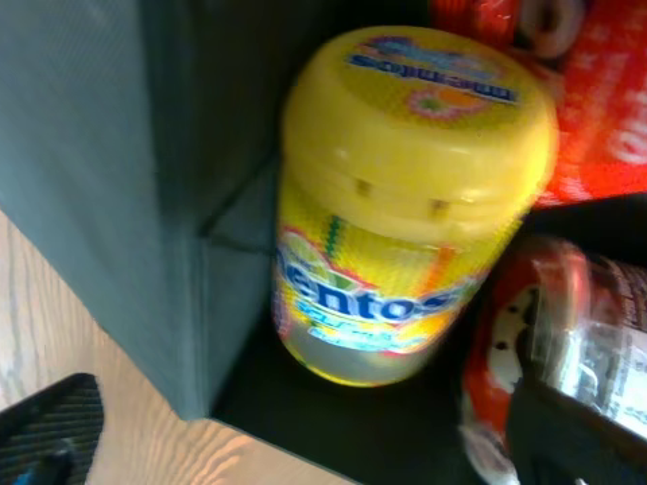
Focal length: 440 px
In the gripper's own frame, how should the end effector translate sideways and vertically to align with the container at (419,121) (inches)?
The gripper should go 0.8 inches to the right and 2.3 inches up.
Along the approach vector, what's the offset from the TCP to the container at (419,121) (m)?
Still 0.005 meters.
